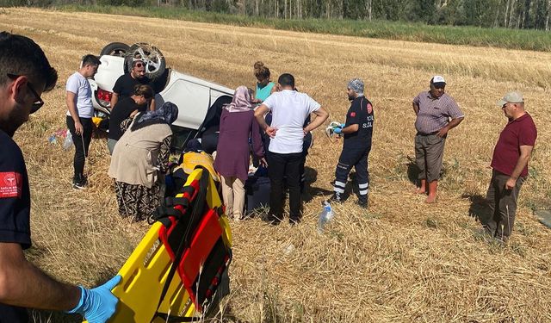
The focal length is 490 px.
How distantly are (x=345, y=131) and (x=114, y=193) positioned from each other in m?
3.00

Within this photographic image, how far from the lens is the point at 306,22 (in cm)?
4053

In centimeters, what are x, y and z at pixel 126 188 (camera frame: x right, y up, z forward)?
(-163, -29, 534)

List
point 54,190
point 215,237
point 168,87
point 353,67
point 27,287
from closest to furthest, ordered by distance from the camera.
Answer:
point 27,287 → point 215,237 → point 54,190 → point 168,87 → point 353,67

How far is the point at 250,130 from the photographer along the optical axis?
18.6 ft

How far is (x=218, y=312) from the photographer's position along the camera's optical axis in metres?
3.35

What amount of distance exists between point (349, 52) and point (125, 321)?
857 inches

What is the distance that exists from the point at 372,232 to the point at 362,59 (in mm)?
17559

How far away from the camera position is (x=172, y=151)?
683 cm

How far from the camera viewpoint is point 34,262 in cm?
390

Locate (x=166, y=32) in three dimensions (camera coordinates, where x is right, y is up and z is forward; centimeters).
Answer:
(-638, 757, 2855)

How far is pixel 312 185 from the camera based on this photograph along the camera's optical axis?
7.14 meters

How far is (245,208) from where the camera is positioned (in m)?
5.98

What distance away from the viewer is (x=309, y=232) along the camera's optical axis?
4.94m

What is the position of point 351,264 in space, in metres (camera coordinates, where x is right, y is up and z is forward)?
(0.69, -0.93, 4.41)

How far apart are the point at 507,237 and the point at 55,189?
17.1 feet

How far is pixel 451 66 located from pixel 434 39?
51.3ft

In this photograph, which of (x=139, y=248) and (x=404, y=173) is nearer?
(x=139, y=248)

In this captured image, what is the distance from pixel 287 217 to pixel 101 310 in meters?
3.91

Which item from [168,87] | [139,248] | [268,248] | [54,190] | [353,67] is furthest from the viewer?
[353,67]

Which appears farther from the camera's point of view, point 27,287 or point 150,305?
point 150,305

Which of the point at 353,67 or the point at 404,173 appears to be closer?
the point at 404,173

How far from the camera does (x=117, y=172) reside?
5.30 metres
